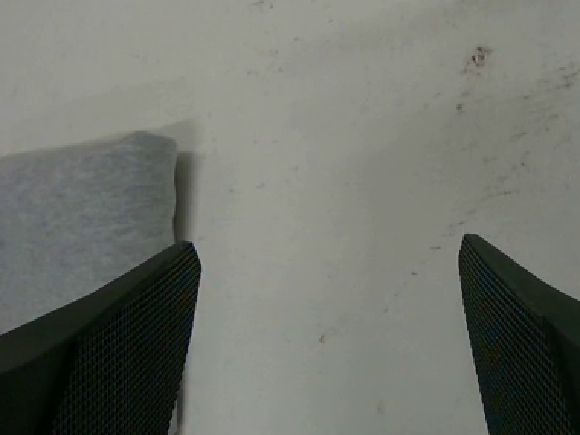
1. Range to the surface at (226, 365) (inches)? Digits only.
10.2
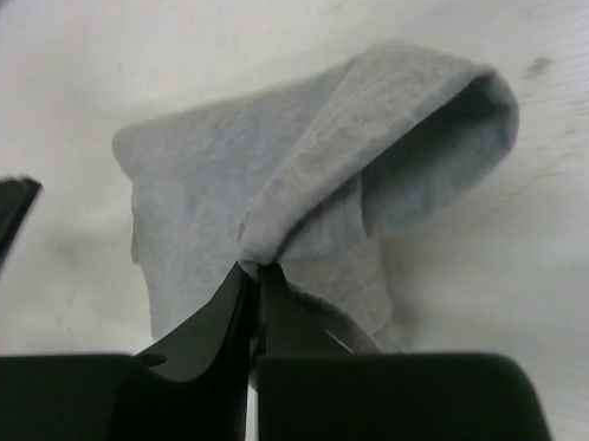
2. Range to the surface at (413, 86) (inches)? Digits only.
5.9
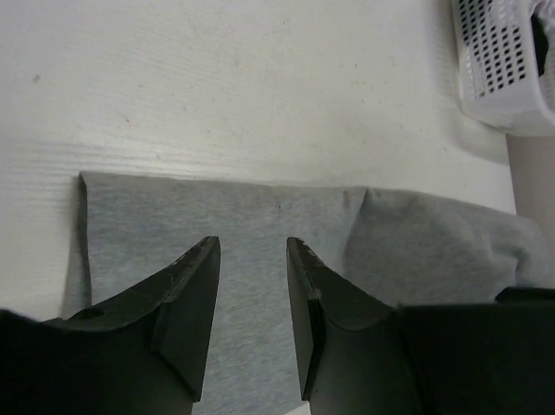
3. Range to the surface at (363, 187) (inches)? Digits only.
14.8
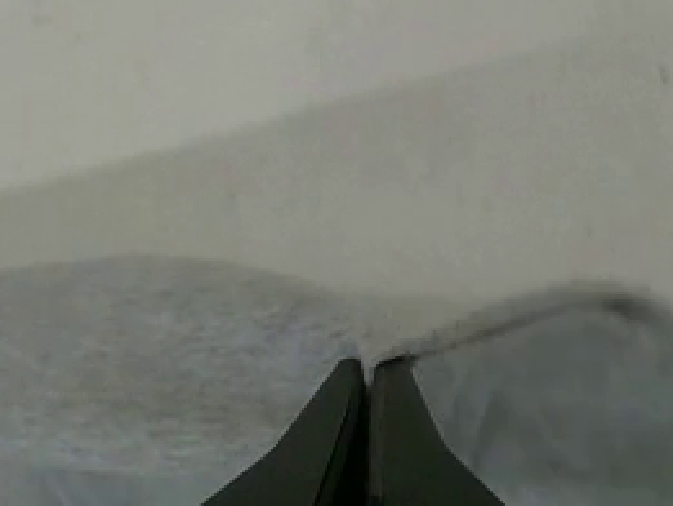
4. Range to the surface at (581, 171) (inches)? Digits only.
10.4
